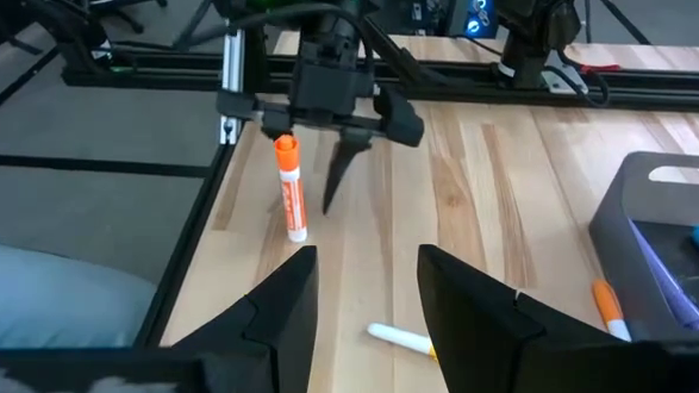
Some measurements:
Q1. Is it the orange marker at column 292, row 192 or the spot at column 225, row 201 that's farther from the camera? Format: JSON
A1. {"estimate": "spot at column 225, row 201"}

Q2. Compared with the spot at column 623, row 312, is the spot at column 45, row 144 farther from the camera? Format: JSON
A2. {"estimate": true}

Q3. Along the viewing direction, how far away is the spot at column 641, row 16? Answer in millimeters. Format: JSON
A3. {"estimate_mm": 2729}

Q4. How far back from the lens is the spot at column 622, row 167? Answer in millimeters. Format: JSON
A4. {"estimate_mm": 342}

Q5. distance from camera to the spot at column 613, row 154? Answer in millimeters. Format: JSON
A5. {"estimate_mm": 465}

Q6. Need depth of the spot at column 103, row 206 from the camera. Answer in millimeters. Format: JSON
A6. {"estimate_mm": 1419}

